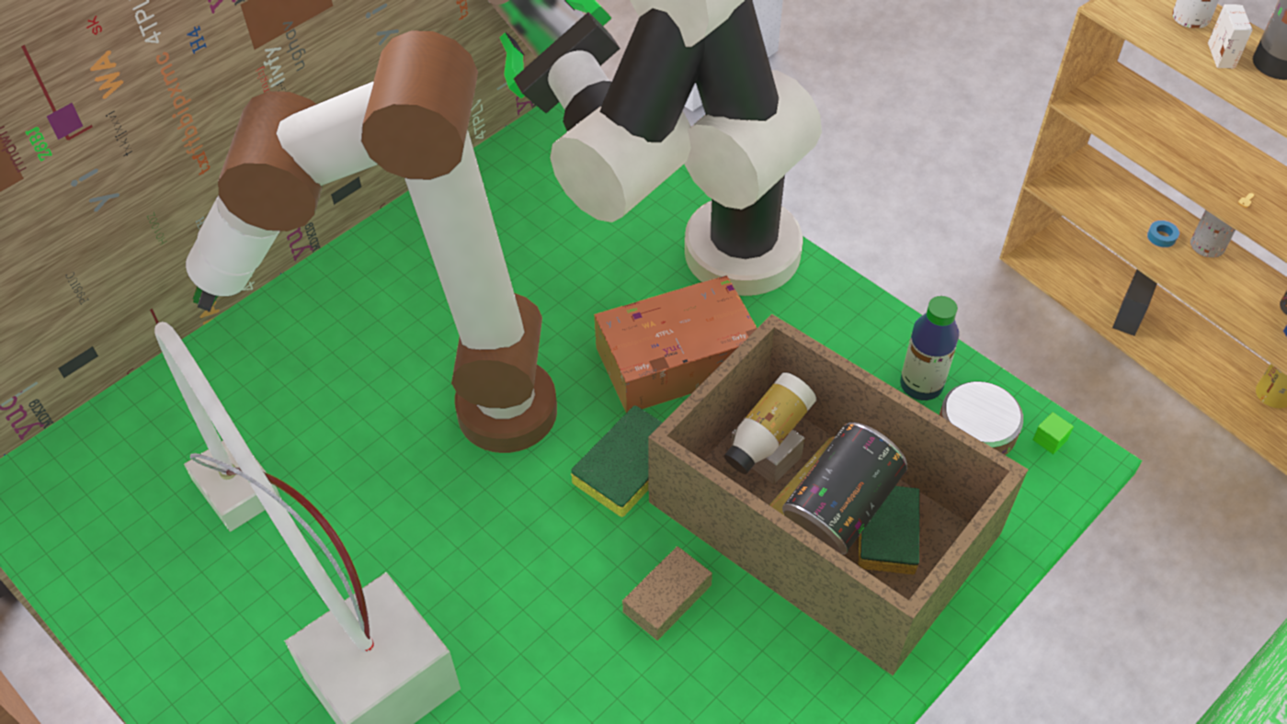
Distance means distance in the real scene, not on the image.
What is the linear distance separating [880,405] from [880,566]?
0.522ft

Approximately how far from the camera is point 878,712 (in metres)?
1.19

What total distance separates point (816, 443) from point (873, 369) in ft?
0.41

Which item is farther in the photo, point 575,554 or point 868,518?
point 575,554

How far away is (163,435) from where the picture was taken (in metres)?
1.39

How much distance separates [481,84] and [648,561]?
26.07 inches

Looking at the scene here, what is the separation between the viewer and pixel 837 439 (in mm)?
1229

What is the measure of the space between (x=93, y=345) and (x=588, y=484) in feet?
1.82

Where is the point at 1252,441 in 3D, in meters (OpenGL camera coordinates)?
(1.188, -0.155, -2.499)

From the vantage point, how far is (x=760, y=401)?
4.277 feet

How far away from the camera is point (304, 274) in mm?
1526

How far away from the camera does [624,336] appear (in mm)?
1388

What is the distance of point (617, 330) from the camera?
1393mm

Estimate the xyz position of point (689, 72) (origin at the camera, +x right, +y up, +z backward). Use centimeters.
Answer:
(4.6, 29.4, -130.1)

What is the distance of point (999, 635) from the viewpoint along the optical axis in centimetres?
226.1

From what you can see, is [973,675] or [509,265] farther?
[973,675]

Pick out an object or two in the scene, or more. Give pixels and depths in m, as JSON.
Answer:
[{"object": "sponge", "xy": [893, 534], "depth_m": 1.273}, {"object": "box", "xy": [666, 593], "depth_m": 1.237}]

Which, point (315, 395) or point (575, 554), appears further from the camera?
point (315, 395)
